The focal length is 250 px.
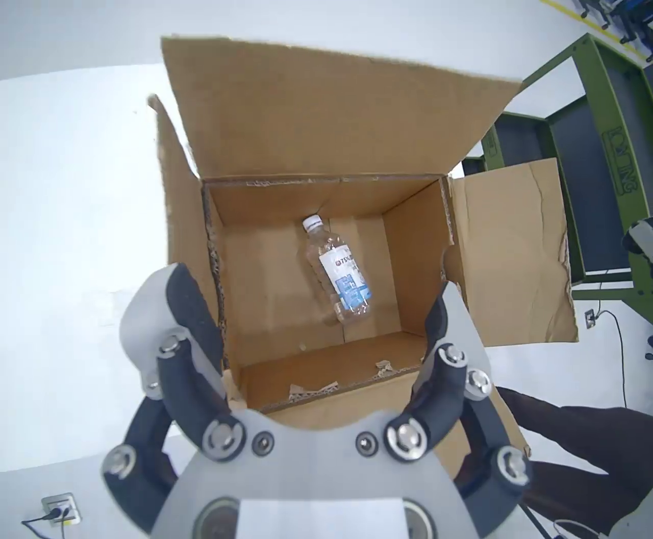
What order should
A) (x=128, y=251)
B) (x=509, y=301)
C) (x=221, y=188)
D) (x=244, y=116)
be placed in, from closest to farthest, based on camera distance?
(x=244, y=116)
(x=221, y=188)
(x=509, y=301)
(x=128, y=251)

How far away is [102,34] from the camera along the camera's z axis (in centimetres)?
90.9

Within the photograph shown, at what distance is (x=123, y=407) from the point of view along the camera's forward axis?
0.332 metres

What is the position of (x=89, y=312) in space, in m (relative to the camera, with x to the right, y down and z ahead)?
(-0.327, 0.057, 0.331)

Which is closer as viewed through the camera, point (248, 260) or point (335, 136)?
point (335, 136)

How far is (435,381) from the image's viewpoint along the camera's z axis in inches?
3.05

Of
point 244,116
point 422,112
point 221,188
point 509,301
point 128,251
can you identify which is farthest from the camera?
point 128,251

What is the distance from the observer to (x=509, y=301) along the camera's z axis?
0.986 ft

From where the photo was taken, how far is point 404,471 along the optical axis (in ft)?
0.180

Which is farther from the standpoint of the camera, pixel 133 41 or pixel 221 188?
pixel 133 41

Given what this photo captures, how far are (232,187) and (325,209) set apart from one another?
160mm

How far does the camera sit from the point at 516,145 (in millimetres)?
864

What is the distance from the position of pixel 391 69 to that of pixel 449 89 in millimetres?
66

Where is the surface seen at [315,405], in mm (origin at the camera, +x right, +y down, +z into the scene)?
(-3, 134, 243)

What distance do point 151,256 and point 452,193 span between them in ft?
1.443

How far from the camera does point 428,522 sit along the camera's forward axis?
0.155 ft

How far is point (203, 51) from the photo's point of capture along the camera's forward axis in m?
0.138

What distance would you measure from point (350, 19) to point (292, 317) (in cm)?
172.1

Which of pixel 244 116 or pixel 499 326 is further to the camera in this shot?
pixel 499 326

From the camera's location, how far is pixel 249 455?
0.057m

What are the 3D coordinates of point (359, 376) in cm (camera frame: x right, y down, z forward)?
(4.7, 11.8, 27.4)

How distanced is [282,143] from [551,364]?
2008mm

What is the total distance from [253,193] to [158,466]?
26.6 centimetres
